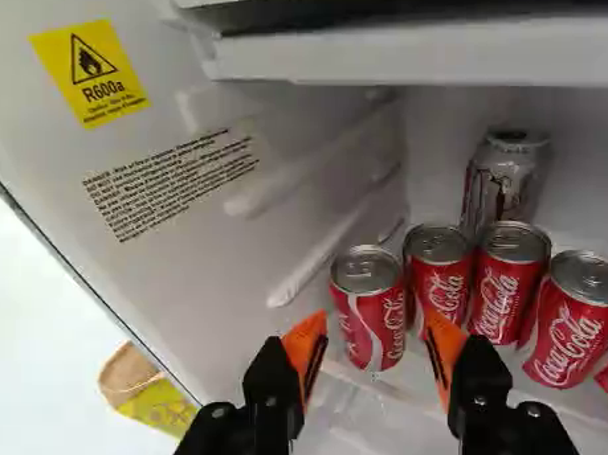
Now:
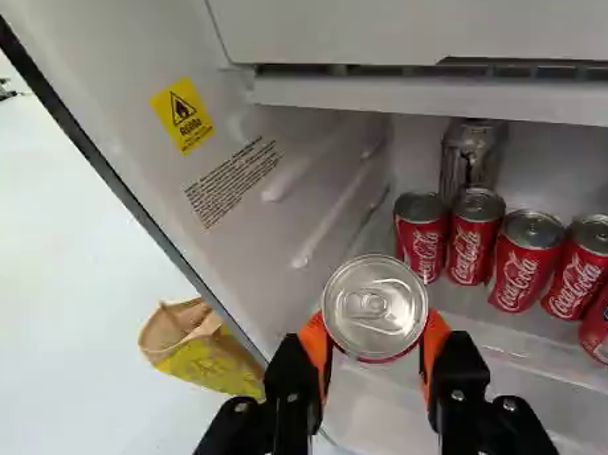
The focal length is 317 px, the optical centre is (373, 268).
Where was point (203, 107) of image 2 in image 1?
[130, 68]
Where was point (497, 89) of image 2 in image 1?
[586, 24]
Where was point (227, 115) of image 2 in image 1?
[171, 88]
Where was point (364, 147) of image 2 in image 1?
[374, 165]
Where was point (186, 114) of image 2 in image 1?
[97, 71]
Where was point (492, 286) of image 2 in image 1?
[530, 350]
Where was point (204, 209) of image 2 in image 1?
[120, 213]
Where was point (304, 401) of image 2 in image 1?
on the gripper
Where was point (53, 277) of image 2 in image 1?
[49, 294]
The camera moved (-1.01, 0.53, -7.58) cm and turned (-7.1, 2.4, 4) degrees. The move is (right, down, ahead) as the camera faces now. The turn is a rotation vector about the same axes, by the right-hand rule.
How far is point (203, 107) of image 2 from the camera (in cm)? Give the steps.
Match in image 1: (130, 68)
Lens distortion: small
Without the rotation = (130, 68) rotated by (7.1, -2.4, -4) degrees = (67, 20)
Disparity in x = 67 - 203 = -136 px
Pixels from centre = 67 - 373 = -306 px
Depth = (focal length × move right - pixels from centre × move ahead) / disparity = (317 × (-1.01) - (-306) × (-7.58)) / (-136) = (-320.17 - 2319.48) / (-136) = -2639.65 / (-136) = 19.4 cm
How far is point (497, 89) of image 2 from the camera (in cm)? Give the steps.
Match in image 1: (586, 24)
Lens distortion: too large to triangulate
Depth ≈ 15.6 cm
